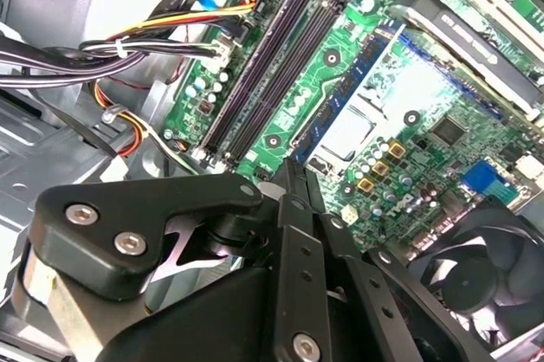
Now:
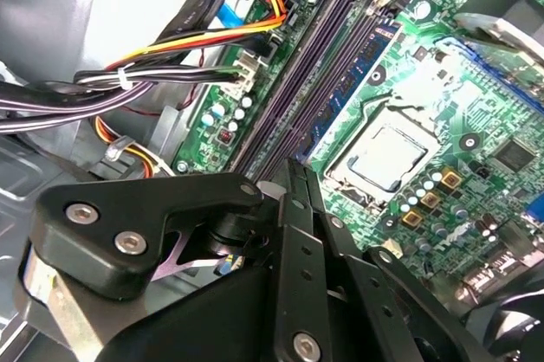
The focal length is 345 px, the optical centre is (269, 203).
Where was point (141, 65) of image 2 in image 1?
[135, 37]
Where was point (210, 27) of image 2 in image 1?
[192, 8]
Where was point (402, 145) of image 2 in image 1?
[355, 119]
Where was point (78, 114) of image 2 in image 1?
[82, 76]
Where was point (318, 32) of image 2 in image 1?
[283, 19]
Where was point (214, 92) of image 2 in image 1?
[197, 68]
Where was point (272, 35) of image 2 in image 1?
[245, 21]
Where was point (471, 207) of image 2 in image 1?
[416, 176]
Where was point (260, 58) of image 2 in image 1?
[235, 39]
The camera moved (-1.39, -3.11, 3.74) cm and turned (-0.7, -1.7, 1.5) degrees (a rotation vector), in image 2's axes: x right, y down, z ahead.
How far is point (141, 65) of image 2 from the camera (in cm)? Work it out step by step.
Same point in image 1: (135, 37)
Lens distortion: small
Without the rotation = (135, 37) rotated by (0.7, 1.7, -1.5) degrees = (142, 37)
Shift in y = 37 - 65 = -28 px
Pixels from centre = 37 - 203 = -166 px
Depth = (focal length × move down - pixels from centre × move ahead) / shift = (345 × (-3.11) - (-166) × 3.74) / (-28) = (-1072.95 - (-620.84)) / (-28) = -452.11 / (-28) = 16.1 cm
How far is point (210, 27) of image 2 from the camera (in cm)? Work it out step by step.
Same point in image 1: (192, 8)
Lens distortion: small
Without the rotation = (192, 8) rotated by (0.7, 1.7, -1.5) degrees = (197, 6)
Shift in y = 6 - 27 = -21 px
Pixels from centre = 6 - 203 = -197 px
Depth = (focal length × move down - pixels from centre × move ahead) / shift = (345 × (-3.11) - (-197) × 3.74) / (-21) = (-1072.95 - (-736.78)) / (-21) = -336.17 / (-21) = 16.0 cm
